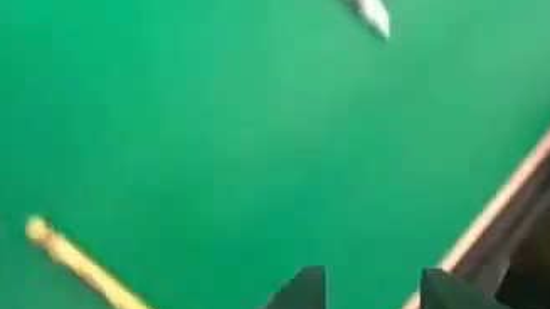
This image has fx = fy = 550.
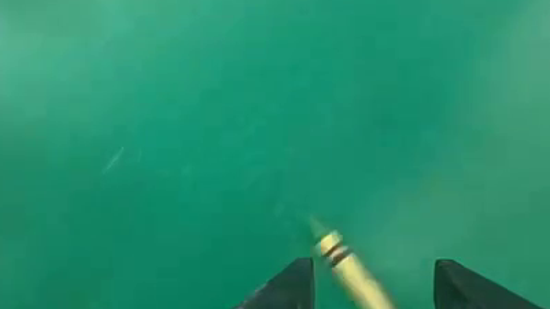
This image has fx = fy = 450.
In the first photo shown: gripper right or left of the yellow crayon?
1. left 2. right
2. right

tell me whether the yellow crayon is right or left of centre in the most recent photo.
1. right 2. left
1. right

